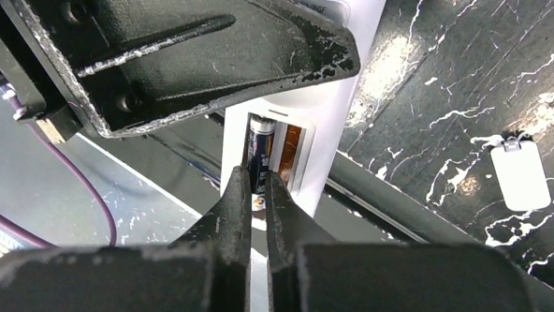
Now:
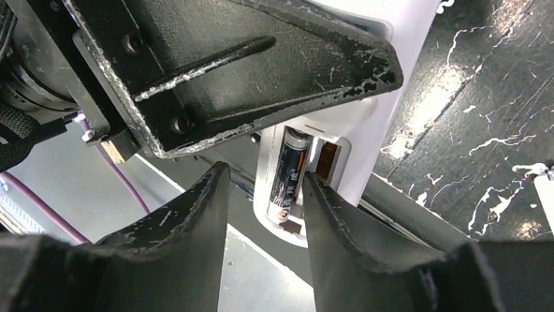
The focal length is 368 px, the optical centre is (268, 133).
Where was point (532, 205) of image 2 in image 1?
[488, 176]
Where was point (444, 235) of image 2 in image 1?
[403, 206]
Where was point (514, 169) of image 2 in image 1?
[472, 141]
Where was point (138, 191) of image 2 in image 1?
[83, 173]
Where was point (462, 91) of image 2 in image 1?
[424, 62]
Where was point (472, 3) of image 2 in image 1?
out of view
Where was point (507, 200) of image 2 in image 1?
[464, 171]
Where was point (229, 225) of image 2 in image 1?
[186, 205]
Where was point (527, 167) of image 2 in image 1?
[484, 138]
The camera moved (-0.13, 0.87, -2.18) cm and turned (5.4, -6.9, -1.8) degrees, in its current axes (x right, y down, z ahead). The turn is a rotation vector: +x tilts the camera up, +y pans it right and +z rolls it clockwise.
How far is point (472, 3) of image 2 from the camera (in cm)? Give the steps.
Same point in image 1: out of view, so can't triangulate
Depth ≈ 23.8 cm
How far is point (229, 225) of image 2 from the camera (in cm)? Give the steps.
Same point in image 1: (186, 205)
Lens distortion: small
Without the rotation = (186, 205) rotated by (-5.4, 6.9, 1.8) degrees = (227, 238)
Shift in y = 238 - 225 = 13 px
Pixels from centre = 238 - 133 = 105 px
Depth = (focal length * move down - pixels from centre * move ahead) / shift = (368 * 0.87 - 105 * (-2.18)) / 13 = (320.16 - (-228.9)) / 13 = 549.06 / 13 = 42.2 cm
